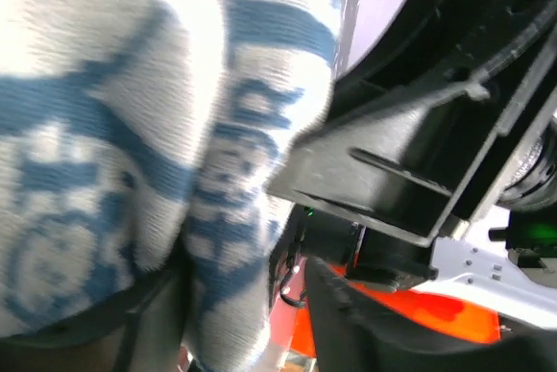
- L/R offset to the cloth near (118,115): Left by 3.1 cm.
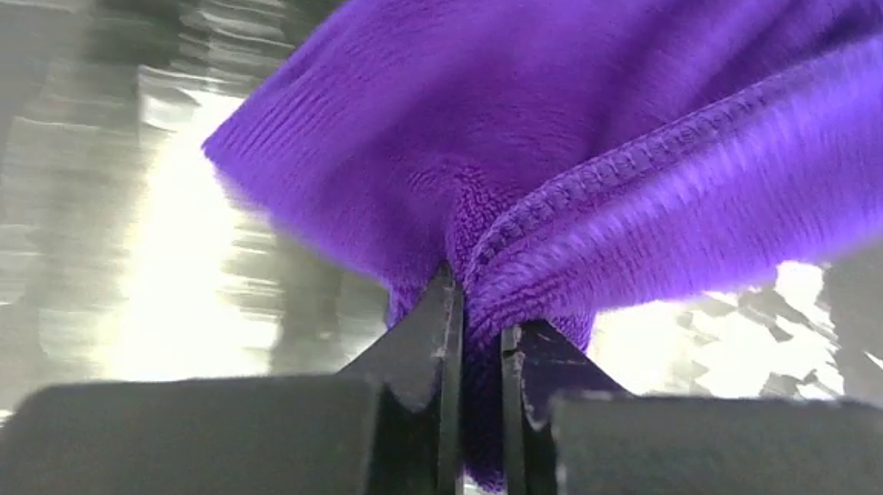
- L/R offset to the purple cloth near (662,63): Right by 4.4 cm.
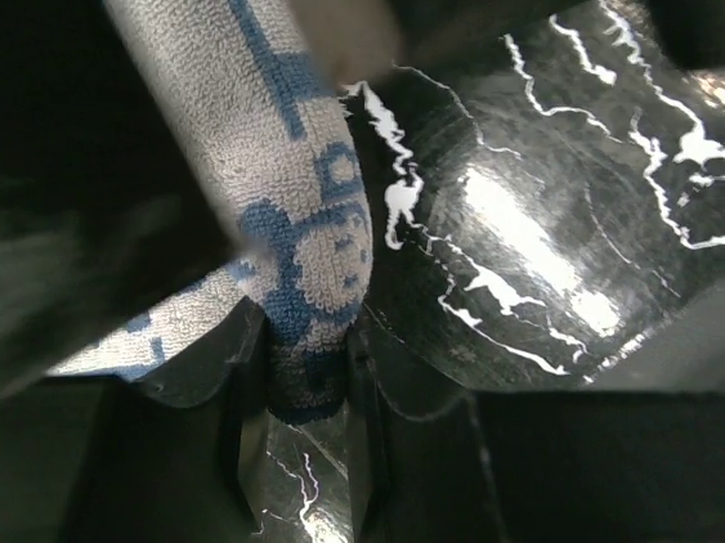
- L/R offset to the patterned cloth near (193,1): Left by 2.2 cm.
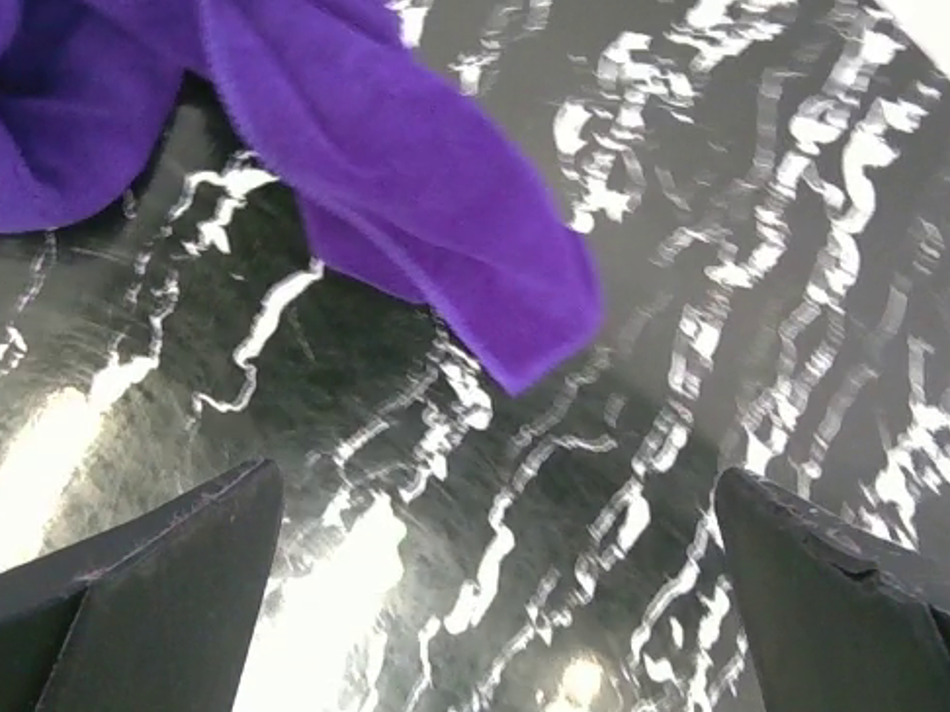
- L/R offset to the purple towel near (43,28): Left by 15.6 cm.
